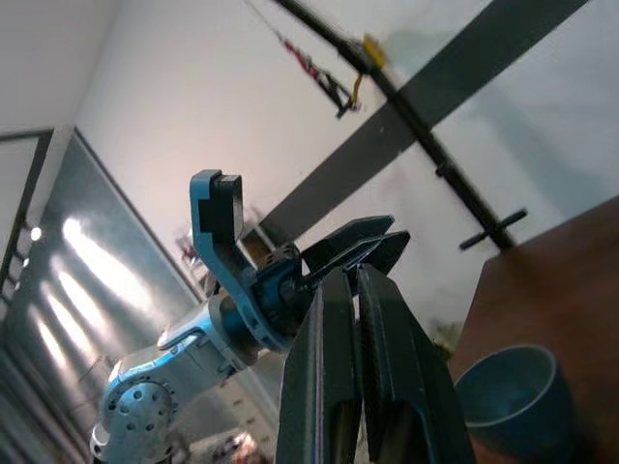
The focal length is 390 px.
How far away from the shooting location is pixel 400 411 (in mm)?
64

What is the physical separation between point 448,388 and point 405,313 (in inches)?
0.65

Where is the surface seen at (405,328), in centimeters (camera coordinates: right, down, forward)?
(1.9, 2.0, 7.7)

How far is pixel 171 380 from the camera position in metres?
0.276

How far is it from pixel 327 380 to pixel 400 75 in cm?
89.2

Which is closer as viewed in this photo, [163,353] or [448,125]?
[163,353]

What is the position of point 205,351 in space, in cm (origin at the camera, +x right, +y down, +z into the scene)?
(-7.3, 8.7, 27.3)

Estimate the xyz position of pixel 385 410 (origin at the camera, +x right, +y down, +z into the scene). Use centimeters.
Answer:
(1.2, 3.0, 6.5)

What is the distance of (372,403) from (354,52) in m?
0.844

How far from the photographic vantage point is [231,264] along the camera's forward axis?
0.250m

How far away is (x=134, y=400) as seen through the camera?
275mm

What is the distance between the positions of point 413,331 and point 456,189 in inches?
33.14

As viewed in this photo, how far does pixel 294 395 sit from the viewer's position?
70 mm

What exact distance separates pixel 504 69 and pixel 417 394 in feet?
2.905

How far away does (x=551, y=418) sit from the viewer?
0.941 feet

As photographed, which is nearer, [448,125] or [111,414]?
[111,414]

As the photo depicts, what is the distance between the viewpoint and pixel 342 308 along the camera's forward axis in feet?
0.271

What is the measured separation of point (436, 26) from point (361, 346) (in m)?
0.895

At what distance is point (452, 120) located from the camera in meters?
0.843

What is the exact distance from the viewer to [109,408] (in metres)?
0.281
